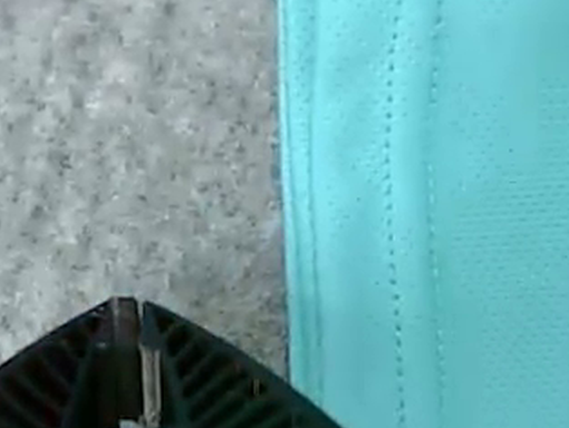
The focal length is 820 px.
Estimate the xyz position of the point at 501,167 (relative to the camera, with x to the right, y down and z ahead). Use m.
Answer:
(0.034, -0.007, 0.137)

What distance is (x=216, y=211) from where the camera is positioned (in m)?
0.14

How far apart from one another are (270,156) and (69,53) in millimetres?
37

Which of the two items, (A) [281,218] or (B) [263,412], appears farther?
(A) [281,218]

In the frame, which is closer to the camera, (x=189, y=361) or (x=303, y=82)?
(x=189, y=361)

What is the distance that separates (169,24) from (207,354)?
5.5cm

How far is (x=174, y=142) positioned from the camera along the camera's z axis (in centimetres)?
13.4

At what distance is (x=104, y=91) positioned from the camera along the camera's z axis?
13.3 centimetres

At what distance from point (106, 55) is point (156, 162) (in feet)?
0.06

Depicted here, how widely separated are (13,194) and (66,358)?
0.04m

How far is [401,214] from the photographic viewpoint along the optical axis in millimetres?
137

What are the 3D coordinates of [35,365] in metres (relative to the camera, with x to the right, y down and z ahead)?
(-0.033, 0.020, 0.106)

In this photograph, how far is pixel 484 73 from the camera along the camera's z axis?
136mm

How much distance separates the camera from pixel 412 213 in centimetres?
13.7

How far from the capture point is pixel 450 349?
0.14 metres

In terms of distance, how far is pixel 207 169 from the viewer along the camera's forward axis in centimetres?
13.5

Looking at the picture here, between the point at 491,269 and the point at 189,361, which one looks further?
the point at 491,269
